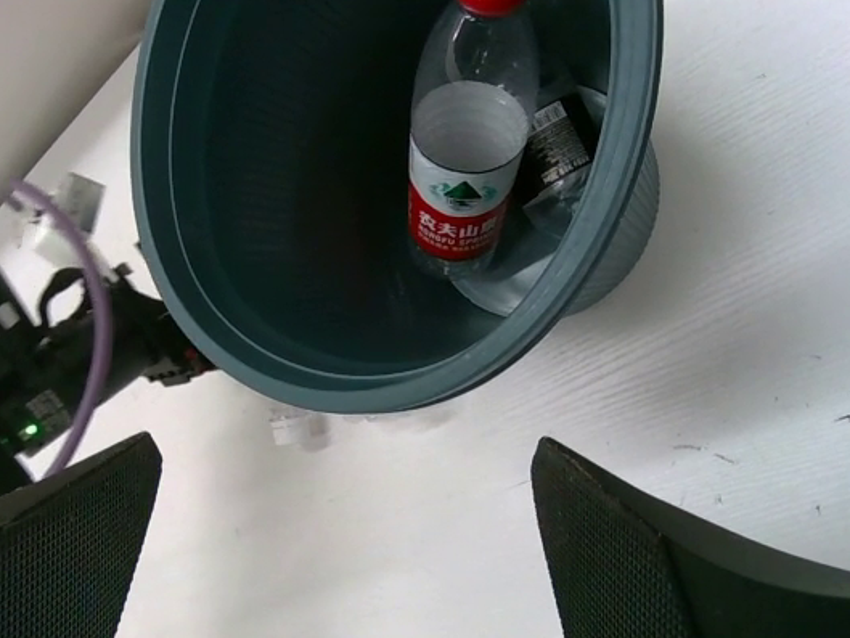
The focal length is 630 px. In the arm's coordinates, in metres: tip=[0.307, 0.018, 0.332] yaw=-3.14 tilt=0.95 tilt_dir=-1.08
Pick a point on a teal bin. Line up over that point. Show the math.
Teal bin: at (275, 87)
Where the gripper would land: (623, 367)
Gap right in the image ≈ -0.143 m
Gap up in the image ≈ 0.150 m
Image right, in the arm's axes = (cos(yaw), sin(yaw)) = (cos(-3.14), sin(-3.14)) = (-1.000, -0.002)
Image up, in the arm's axes = (-sin(yaw), cos(yaw)) = (0.002, -1.000)
Move = gap right * image right + gap up * image up = -0.143 * (-1.000, -0.002) + 0.150 * (0.002, -1.000) = (0.143, -0.150) m
Goal = tip + move = (0.307, 0.018) + (0.143, -0.150) = (0.450, -0.132) m
Length of the move = sqrt(0.143^2 + (-0.150)^2) = 0.207 m
Lined up before moving (within 0.02 m)? 0.207 >= 0.02, so no
